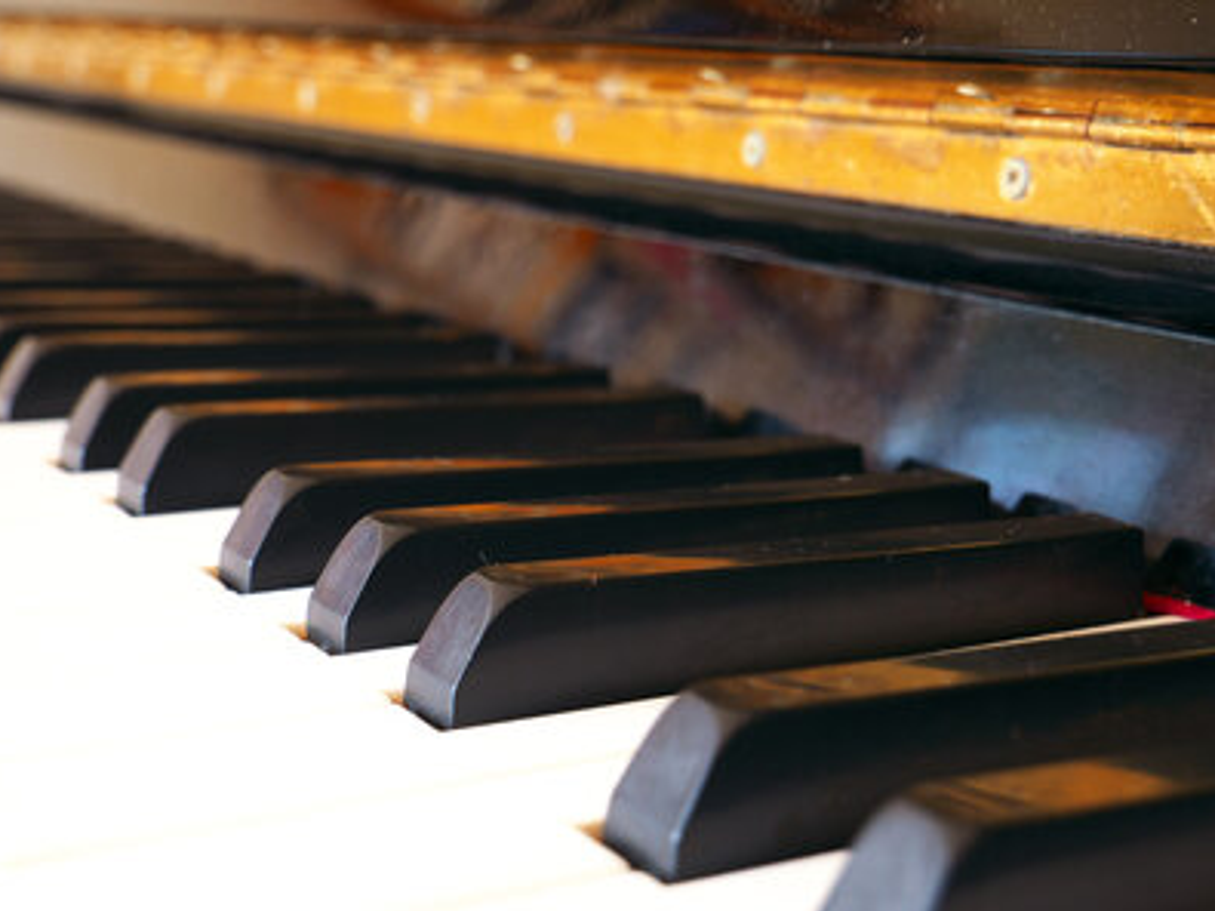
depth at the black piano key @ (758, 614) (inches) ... 11
